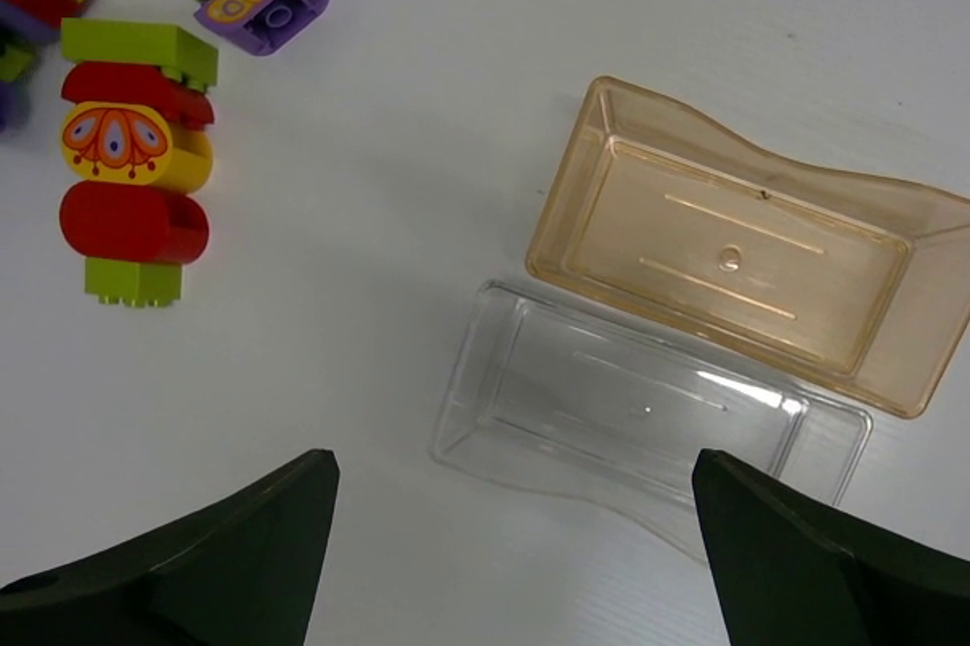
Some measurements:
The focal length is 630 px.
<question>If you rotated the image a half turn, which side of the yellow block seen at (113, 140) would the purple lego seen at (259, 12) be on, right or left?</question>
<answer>left</answer>
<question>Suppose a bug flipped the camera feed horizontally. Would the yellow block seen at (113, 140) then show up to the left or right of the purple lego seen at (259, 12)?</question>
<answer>right</answer>
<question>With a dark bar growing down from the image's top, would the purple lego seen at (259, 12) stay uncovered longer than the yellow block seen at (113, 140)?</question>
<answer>no</answer>
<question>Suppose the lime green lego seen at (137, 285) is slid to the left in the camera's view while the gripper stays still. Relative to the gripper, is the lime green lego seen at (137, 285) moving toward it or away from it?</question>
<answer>away from it</answer>
